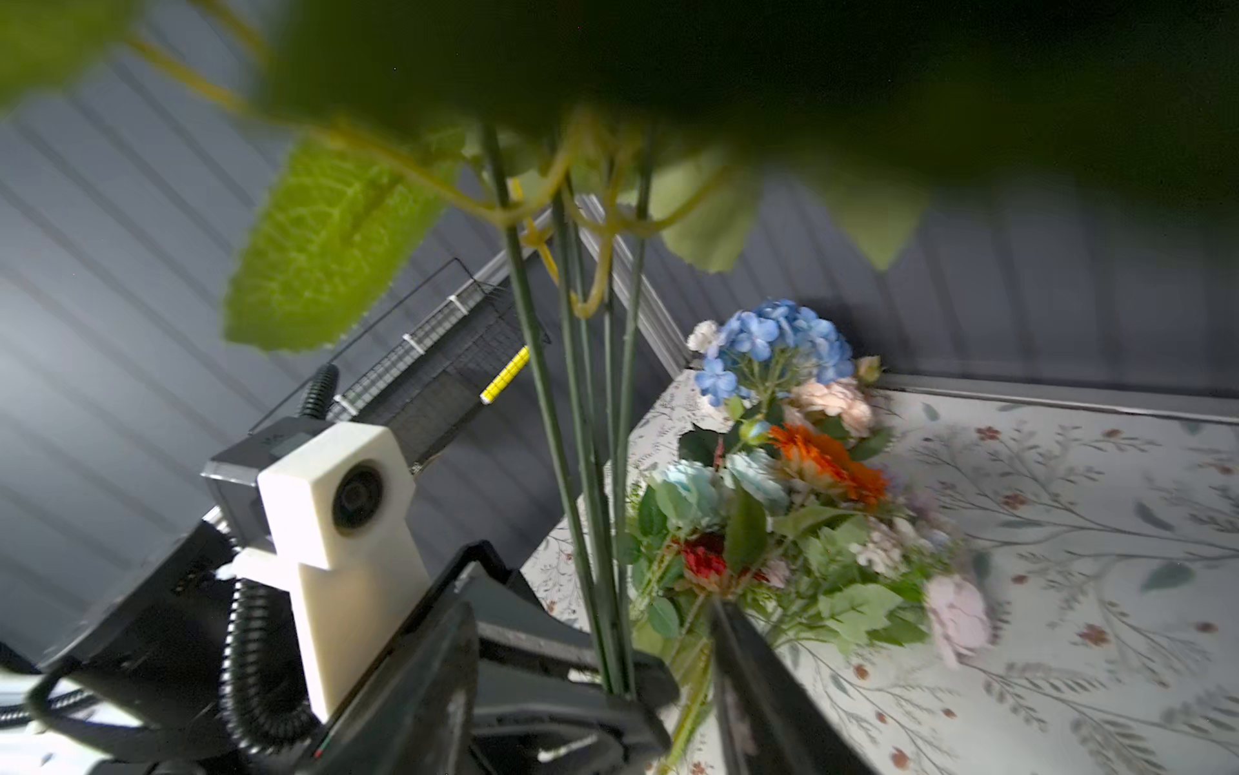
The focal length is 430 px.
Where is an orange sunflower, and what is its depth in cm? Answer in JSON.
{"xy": [819, 461], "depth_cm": 35.1}
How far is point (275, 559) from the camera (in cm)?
12.2
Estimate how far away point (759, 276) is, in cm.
60.7
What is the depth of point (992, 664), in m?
0.313
